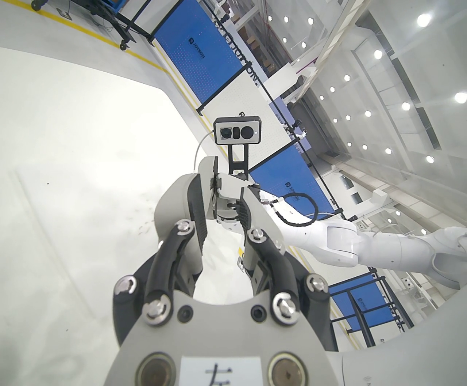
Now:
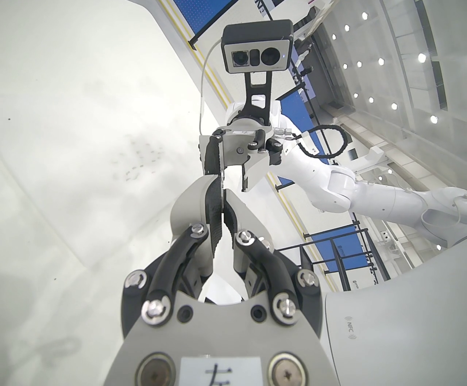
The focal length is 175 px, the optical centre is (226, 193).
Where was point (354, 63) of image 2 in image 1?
[343, 117]
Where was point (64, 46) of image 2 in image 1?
[96, 123]
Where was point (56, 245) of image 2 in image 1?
[70, 295]
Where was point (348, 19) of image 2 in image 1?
[333, 82]
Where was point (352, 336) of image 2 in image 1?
out of view
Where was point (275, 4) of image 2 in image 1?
[268, 76]
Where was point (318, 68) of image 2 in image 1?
[310, 124]
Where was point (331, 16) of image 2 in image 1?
[317, 82]
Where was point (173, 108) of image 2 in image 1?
[182, 168]
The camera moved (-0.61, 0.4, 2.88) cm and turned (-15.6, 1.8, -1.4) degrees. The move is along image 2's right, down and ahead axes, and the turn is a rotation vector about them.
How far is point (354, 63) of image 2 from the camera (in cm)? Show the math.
Same point in image 1: (343, 117)
Lens distortion: too large to triangulate
Depth ≈ 479.9 cm
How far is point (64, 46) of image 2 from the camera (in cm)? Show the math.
Same point in image 1: (96, 123)
Lens distortion: too large to triangulate
Depth ≈ 22.7 cm
